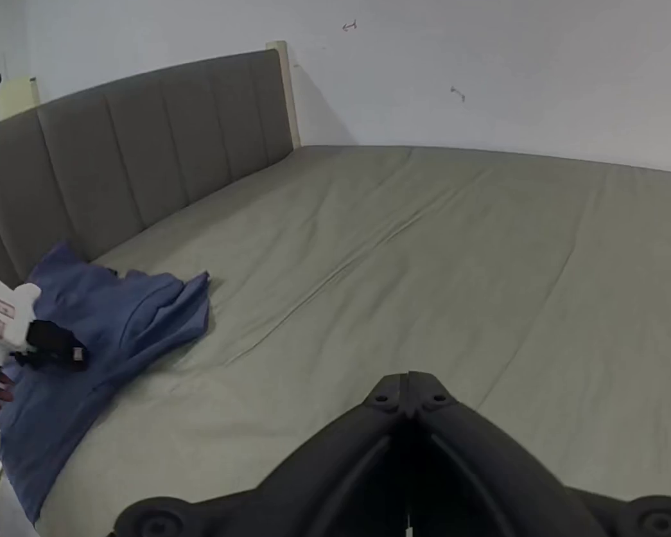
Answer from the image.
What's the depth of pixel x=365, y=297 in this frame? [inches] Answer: 18.8 inches.
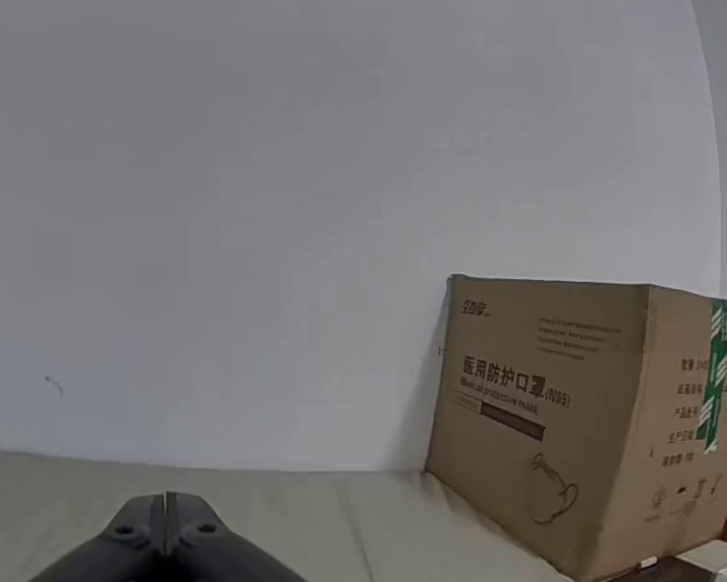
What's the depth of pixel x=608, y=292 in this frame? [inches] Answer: 37.5 inches.
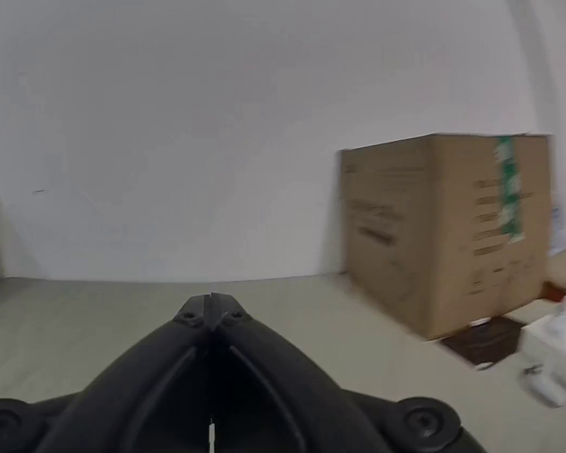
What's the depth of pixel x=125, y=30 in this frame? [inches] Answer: 37.4 inches.
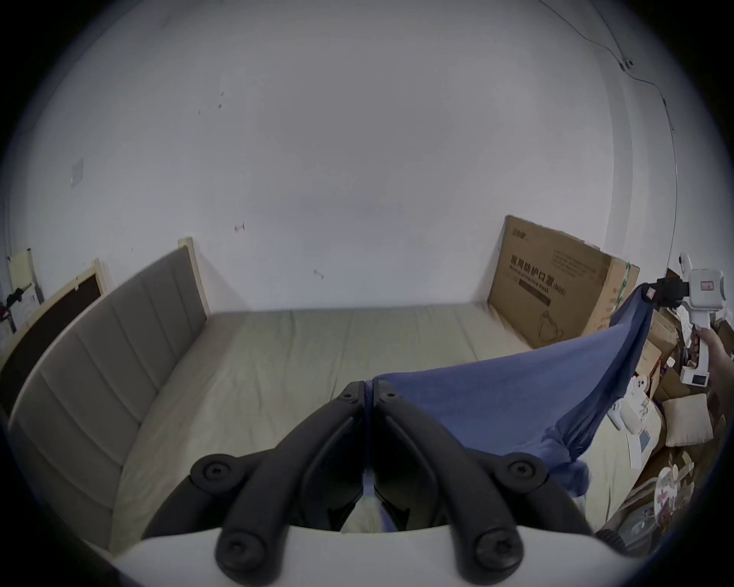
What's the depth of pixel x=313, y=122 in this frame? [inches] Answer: 25.5 inches.
